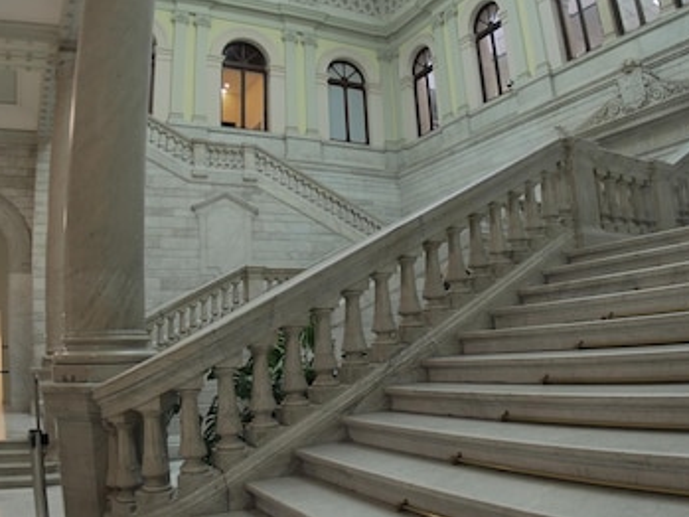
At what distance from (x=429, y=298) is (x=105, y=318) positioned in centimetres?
225

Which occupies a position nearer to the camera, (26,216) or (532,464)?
(532,464)

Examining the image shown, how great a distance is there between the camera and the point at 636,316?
3310mm

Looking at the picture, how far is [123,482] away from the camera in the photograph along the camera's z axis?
10.0 ft

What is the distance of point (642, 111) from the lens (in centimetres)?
1172

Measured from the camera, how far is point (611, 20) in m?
13.9

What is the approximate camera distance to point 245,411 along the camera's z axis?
365 centimetres

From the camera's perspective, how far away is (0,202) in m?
12.1

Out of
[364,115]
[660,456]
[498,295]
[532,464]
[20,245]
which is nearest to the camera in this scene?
[660,456]

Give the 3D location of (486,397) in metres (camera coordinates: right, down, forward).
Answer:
(0.77, 0.76, 3.00)

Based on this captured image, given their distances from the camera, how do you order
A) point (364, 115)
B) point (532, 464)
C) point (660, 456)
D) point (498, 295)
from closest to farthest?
point (660, 456), point (532, 464), point (498, 295), point (364, 115)

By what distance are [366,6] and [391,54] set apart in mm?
1909

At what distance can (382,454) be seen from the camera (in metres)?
3.00

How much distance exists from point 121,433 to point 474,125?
15.4 metres

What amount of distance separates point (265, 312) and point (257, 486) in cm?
99

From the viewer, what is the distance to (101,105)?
12.1ft

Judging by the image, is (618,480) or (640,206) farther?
(640,206)

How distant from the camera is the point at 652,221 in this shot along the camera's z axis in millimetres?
6002

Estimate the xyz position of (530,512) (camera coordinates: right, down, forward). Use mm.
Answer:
(650, 891, 1910)

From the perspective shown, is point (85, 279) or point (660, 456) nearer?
point (660, 456)

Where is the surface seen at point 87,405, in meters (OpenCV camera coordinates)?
(-1.47, 0.85, 3.22)

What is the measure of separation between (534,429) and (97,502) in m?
2.43

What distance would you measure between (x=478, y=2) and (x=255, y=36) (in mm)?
6926
